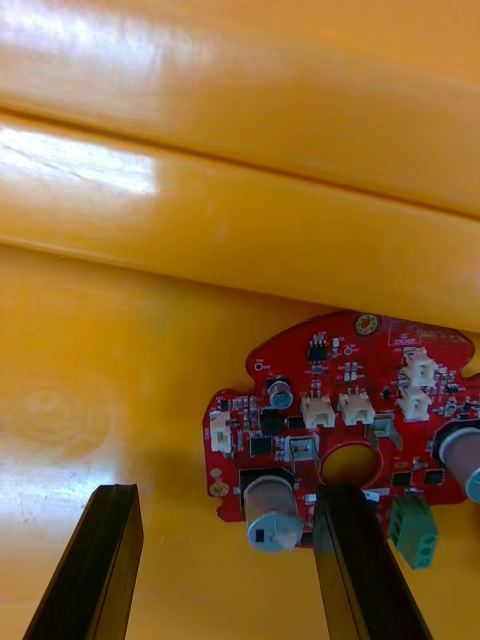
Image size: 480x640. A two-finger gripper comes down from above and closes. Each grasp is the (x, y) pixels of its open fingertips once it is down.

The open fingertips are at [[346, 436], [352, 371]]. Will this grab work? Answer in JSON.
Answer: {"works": true}

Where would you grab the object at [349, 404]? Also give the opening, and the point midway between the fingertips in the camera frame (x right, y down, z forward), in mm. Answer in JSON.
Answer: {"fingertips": [[329, 443], [338, 366]], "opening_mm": 27, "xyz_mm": [30, 28, 113]}

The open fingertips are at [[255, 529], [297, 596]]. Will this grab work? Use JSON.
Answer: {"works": false, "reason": "misses"}

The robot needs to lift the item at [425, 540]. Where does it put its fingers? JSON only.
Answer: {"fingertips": [[365, 523], [452, 522]]}

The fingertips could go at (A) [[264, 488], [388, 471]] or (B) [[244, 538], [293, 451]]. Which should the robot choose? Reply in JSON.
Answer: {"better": "B", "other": "finger_hits_object"}

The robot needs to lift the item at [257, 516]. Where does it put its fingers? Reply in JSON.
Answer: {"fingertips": [[209, 507], [331, 487]]}

